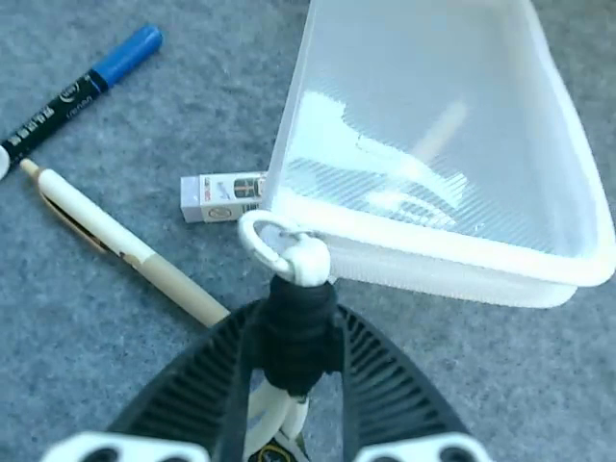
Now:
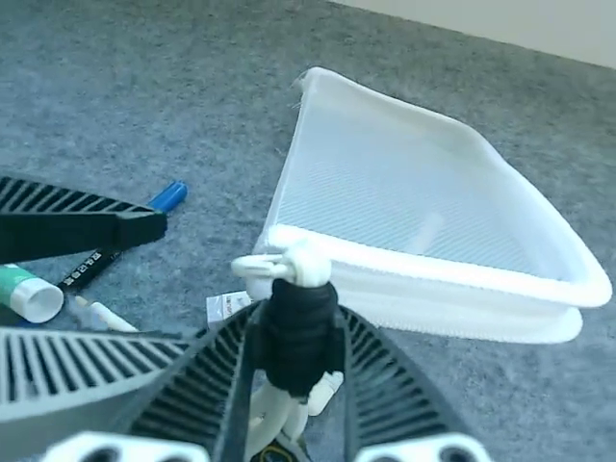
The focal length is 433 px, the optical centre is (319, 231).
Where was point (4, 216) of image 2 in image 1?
out of view
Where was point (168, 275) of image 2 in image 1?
[137, 145]
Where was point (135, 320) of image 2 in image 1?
[96, 194]
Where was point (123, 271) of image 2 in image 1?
[82, 135]
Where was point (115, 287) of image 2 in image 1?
[72, 153]
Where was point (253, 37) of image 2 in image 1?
out of view
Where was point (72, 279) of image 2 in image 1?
[19, 138]
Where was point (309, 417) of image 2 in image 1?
hidden
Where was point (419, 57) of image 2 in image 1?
out of view
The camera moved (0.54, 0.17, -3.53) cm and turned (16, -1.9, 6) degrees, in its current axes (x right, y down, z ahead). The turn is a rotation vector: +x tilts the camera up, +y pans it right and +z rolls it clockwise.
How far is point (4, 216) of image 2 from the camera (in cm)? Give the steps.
In image 1: out of view, so can't triangulate
Estimated depth ≈ 12.8 cm
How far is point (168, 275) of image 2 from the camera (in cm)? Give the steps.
In image 1: (137, 145)
Lens distortion: small
With the camera's turn undone = (137, 145) rotated by (-16, 1.9, -6) degrees = (154, 285)
Shift in x = 154 − 168 = -14 px
Pixels from centre = 154 − 319 = -165 px
Depth = (focal length × move right − pixels from centre × move ahead) / shift = (433 × 0.54 − (-165) × (-3.53)) / (-14) = (233.82 − 582.45) / (-14) = -348.63 / (-14) = 24.9 cm
